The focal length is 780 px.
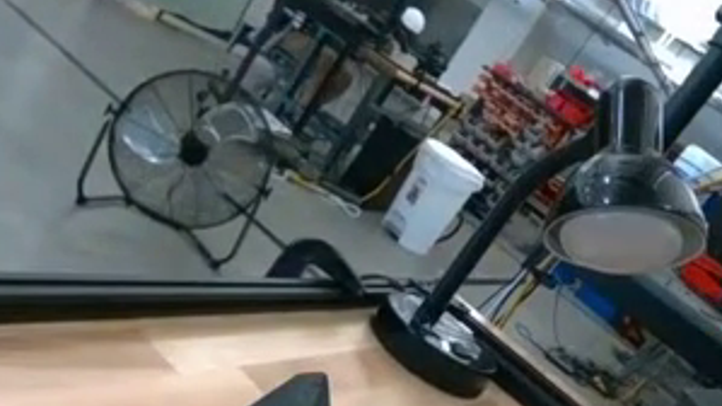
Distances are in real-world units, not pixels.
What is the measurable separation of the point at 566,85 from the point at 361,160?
1.282 m

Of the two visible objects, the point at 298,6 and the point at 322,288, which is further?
the point at 298,6

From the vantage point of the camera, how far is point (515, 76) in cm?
424.9

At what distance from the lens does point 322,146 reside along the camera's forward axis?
3.585m

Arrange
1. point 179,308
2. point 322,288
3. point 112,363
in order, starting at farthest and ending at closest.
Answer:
point 322,288 → point 179,308 → point 112,363

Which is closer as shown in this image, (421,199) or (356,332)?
(356,332)

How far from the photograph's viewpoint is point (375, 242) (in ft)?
10.531

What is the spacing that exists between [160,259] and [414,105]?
1742 millimetres

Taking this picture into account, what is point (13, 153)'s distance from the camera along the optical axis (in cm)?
242.2

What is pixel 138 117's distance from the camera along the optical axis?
2.114 metres

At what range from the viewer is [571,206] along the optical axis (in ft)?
2.067

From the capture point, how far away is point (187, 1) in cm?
317.3

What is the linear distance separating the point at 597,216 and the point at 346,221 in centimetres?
266.8

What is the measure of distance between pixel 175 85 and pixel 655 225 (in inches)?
65.94

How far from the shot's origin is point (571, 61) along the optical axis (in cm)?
430.7

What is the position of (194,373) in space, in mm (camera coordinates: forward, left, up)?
(460, 96, -100)

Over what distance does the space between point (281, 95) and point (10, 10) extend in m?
1.177

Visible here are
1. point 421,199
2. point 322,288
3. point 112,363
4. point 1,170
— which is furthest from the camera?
point 421,199

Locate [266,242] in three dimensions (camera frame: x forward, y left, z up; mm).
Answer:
(2733, 316, -142)

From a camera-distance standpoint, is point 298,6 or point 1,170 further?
point 298,6

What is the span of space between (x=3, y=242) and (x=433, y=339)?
5.399 ft

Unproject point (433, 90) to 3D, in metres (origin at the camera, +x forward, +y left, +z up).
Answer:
(3.681, -0.346, 0.514)

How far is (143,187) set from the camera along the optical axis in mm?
2174
